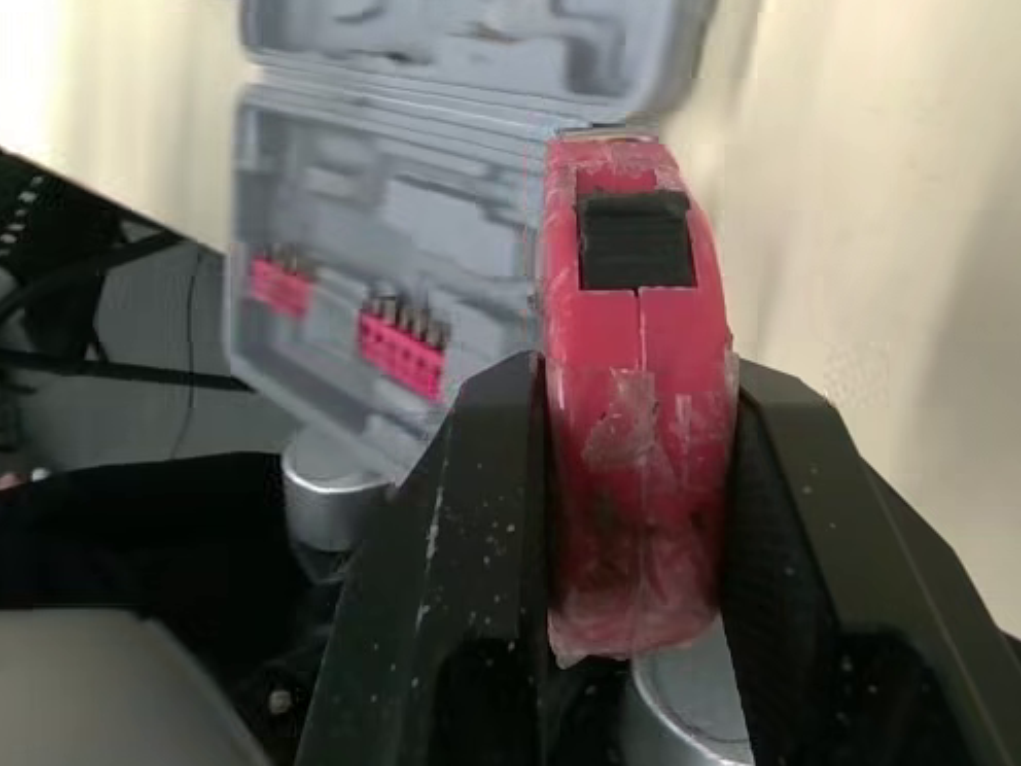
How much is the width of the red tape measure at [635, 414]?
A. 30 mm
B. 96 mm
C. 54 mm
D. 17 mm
D
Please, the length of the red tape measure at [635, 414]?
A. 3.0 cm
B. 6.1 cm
B
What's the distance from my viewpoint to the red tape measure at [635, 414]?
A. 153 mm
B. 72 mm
B
